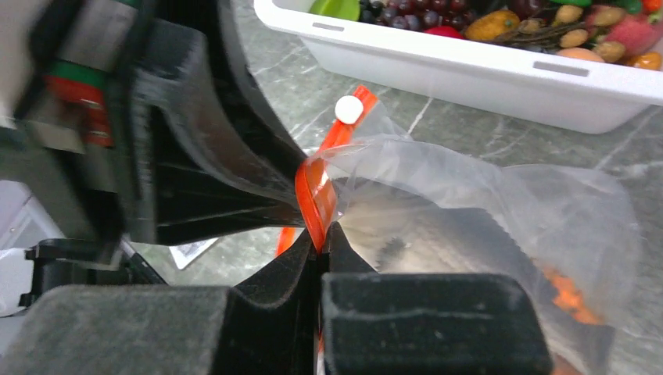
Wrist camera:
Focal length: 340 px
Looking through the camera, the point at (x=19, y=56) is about 64mm away.
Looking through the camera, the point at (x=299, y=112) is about 493mm away.
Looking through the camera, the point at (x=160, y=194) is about 112mm away.
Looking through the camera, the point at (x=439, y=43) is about 293mm away.
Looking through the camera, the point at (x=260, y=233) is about 459mm away.
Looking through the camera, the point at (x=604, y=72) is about 246mm away.
